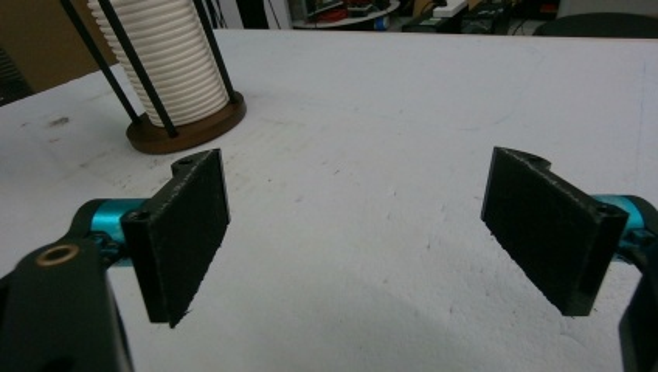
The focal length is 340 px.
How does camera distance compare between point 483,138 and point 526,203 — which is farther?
point 483,138

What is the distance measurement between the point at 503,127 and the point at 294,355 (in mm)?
193

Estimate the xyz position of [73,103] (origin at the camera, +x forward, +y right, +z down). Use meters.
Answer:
(0.423, -0.322, -0.104)

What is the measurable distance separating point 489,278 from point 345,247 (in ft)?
0.213

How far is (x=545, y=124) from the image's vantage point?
0.219 m

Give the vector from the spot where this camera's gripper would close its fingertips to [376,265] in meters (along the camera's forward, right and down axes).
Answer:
(0.042, 0.013, 0.030)

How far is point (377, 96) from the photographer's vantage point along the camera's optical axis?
0.294 metres

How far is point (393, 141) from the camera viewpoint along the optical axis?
0.233 m

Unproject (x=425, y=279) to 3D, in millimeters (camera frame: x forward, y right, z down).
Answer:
(145, 42, 41)

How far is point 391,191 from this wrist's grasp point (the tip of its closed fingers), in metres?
0.085

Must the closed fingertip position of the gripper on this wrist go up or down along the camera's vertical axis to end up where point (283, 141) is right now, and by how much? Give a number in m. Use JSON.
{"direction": "up", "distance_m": 0.040}

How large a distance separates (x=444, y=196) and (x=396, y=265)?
53 mm

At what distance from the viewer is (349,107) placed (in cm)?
28.5

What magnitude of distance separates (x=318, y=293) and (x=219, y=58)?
0.738 feet

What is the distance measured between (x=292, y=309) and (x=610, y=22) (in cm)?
119.5

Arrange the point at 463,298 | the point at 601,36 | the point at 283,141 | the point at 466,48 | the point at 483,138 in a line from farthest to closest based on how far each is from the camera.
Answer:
1. the point at 601,36
2. the point at 466,48
3. the point at 283,141
4. the point at 483,138
5. the point at 463,298

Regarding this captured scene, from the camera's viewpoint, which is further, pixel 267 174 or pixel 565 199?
pixel 267 174

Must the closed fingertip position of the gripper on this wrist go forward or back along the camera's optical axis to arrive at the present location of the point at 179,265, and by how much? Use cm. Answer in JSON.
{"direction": "back", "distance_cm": 4.0}

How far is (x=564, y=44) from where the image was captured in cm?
31.6

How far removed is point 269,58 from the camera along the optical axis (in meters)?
0.437

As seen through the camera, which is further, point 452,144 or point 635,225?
point 452,144

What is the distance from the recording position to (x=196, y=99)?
27.7cm

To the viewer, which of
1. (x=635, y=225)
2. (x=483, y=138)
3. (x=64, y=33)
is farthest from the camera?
(x=64, y=33)

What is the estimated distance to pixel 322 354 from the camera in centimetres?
12.7

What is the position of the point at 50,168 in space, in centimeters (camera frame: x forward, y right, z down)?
(28.8, -23.9, -1.5)

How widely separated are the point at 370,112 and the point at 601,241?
0.717ft

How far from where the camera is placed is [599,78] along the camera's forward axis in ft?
0.838
